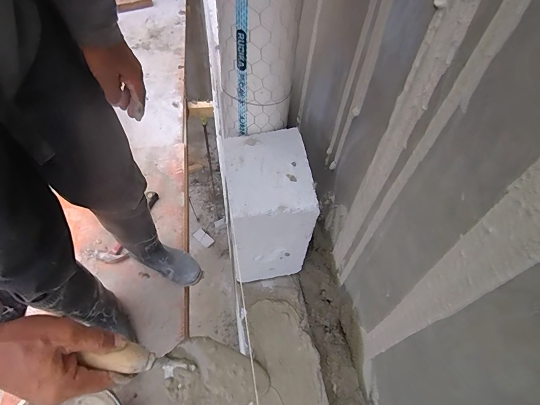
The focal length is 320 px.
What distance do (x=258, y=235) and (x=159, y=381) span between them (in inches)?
26.19

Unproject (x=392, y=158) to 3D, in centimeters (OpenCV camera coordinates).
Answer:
(10.9, -3.9, 28.2)

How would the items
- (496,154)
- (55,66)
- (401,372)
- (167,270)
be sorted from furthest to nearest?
(167,270) → (55,66) → (401,372) → (496,154)

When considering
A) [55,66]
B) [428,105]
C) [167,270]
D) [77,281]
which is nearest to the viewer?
[428,105]

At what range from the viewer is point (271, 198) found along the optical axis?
35.3 centimetres

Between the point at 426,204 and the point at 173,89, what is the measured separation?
1.541 meters

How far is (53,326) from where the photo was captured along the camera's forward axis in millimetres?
292

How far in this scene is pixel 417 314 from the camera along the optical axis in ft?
0.883

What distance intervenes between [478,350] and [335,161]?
10.40 inches

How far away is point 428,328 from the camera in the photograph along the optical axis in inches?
10.08

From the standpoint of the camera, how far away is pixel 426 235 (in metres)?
0.246

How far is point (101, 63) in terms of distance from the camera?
1.459 ft

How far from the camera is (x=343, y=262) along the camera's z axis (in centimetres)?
44.0

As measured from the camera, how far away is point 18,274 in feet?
1.692

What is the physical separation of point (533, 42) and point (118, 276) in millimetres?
1081

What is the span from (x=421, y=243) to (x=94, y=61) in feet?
1.532

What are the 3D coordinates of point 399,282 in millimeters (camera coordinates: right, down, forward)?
(119, 73, 291)

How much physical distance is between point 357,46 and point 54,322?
397mm

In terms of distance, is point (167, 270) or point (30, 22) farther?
point (167, 270)

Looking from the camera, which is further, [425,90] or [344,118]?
[344,118]

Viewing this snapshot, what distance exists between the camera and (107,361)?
33.0cm

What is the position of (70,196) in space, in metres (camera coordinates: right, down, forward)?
(-0.380, -0.012, 0.604)

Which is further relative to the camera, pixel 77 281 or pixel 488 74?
pixel 77 281
